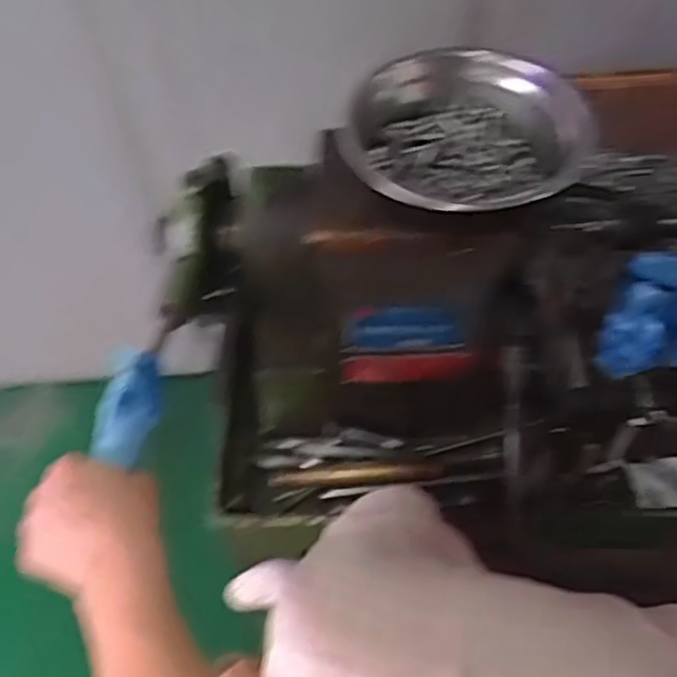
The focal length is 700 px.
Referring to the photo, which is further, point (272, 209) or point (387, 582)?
point (272, 209)

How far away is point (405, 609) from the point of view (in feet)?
1.33

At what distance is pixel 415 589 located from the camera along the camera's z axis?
0.42 metres

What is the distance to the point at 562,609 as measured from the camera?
0.44 metres

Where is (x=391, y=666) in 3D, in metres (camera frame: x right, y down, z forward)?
(0.029, 0.183, 0.391)

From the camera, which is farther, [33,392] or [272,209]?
[33,392]

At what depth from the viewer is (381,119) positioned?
54.5cm

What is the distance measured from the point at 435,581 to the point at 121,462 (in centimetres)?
22.1

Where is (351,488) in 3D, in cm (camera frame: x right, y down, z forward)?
(1.3, 14.8, 69.2)

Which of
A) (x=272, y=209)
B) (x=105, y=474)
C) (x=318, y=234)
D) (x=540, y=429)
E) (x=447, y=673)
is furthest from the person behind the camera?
(x=540, y=429)

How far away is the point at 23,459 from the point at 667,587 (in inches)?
47.97

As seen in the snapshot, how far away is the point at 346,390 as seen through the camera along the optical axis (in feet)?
2.17

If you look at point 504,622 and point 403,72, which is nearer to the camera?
point 504,622

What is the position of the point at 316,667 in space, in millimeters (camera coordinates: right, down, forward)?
(-13, 192, 409)

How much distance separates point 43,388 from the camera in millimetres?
1476

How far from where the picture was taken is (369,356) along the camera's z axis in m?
0.62

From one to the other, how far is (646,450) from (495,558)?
0.19 m

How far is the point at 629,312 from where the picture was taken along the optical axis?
50.9cm

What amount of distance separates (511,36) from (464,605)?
1.627ft

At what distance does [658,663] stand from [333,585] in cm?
19.7

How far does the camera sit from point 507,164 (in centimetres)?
53.5

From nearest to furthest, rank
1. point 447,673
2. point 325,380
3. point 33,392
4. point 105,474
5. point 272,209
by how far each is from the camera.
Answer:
point 447,673, point 105,474, point 272,209, point 325,380, point 33,392

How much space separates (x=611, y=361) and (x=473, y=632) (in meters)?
0.23
